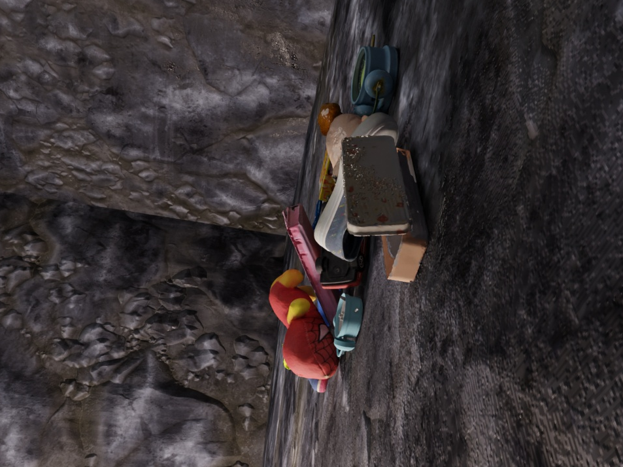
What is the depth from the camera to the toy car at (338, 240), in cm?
103.8
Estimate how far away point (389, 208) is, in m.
0.71
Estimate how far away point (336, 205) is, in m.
0.86
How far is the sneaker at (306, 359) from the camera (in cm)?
125.6
